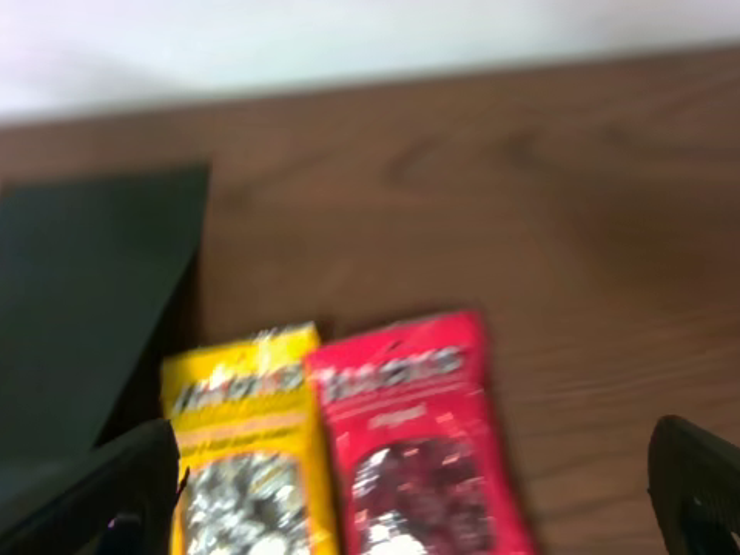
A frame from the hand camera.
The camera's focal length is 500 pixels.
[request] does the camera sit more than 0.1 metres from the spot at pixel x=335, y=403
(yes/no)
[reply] Yes
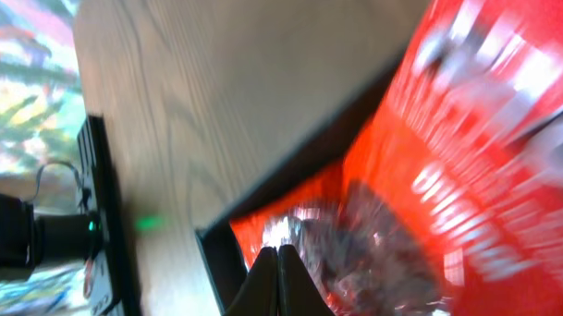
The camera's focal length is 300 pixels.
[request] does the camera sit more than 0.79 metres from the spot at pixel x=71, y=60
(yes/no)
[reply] Yes
